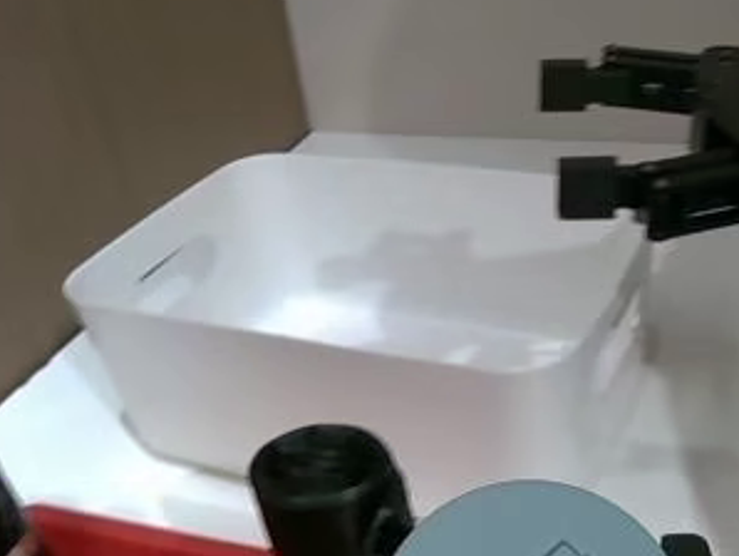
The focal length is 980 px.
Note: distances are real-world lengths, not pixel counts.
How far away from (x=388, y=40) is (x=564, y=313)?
40.0 centimetres

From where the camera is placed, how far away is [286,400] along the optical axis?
0.50 metres

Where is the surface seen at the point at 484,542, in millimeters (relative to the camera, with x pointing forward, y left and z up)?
(163, -19, -44)

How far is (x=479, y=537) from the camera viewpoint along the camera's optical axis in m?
0.16

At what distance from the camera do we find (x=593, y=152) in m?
0.89

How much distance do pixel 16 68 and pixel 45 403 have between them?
0.720 feet

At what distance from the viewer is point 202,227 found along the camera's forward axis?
0.65 m

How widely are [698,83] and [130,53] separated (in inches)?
21.30

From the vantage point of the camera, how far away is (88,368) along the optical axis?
69.2 centimetres

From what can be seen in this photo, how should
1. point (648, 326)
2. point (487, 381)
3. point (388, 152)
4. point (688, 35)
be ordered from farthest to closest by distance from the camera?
point (388, 152) → point (688, 35) → point (648, 326) → point (487, 381)

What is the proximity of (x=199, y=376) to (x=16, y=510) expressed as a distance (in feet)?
0.43

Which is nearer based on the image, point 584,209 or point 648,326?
point 584,209

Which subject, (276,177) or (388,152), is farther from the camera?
(388,152)

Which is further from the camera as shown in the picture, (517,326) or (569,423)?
(517,326)

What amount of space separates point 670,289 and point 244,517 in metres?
0.33

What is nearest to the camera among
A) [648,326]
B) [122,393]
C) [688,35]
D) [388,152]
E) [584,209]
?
[584,209]

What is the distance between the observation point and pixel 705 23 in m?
0.81

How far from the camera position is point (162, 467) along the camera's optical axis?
59.0 centimetres

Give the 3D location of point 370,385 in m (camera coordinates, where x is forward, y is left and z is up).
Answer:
(0.467, -0.002, -0.051)

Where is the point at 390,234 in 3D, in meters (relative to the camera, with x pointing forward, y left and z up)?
(0.664, -0.015, 0.029)

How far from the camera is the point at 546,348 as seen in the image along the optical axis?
2.118 ft

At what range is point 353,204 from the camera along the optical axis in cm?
66.3

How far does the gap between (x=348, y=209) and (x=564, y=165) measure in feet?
1.28
